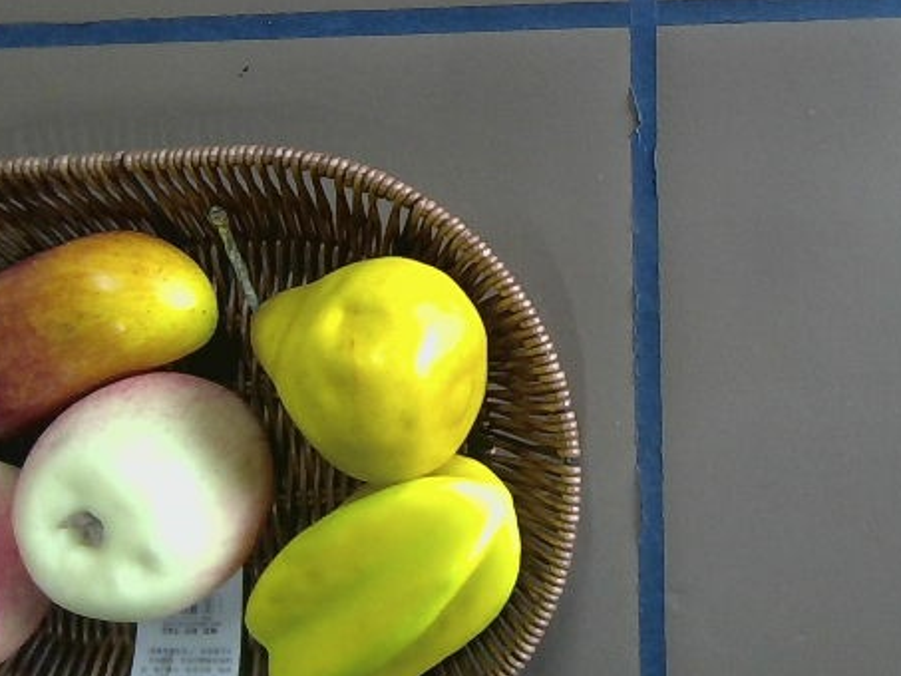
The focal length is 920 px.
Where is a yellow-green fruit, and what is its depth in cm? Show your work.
Pixel: (370, 352)
Opposite edges: (335, 271), (433, 467)
Size in pixels = sqrt((433 - 335)^2 + (467 - 271)^2) = 219 px
True size: about 7.2 cm
Depth = focal length * true size / size in pixels = 920 * 7.2 / 219 = 30.2 cm
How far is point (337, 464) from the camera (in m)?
0.298
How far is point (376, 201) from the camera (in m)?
0.326
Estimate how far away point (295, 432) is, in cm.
35.9
